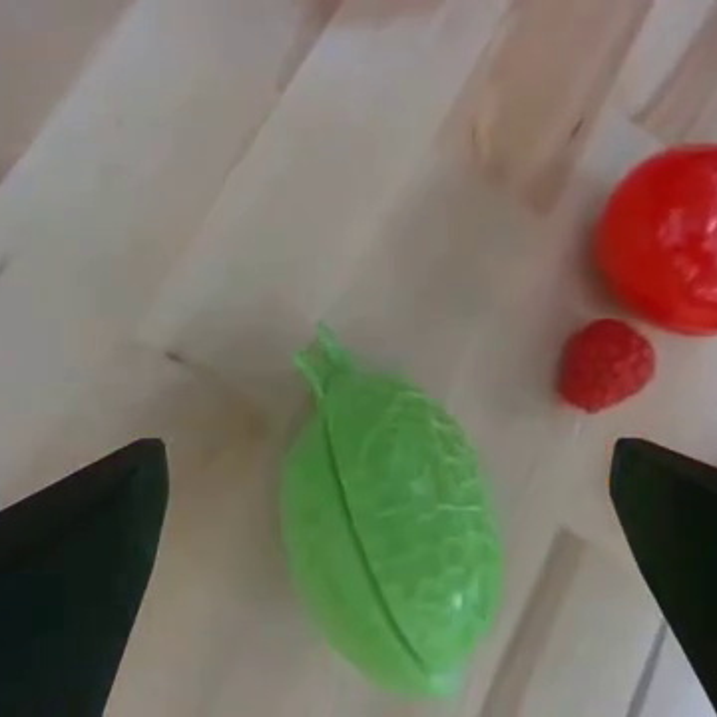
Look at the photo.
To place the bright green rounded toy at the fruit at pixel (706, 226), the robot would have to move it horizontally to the right in the image.
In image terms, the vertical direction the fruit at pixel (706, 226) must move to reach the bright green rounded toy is down.
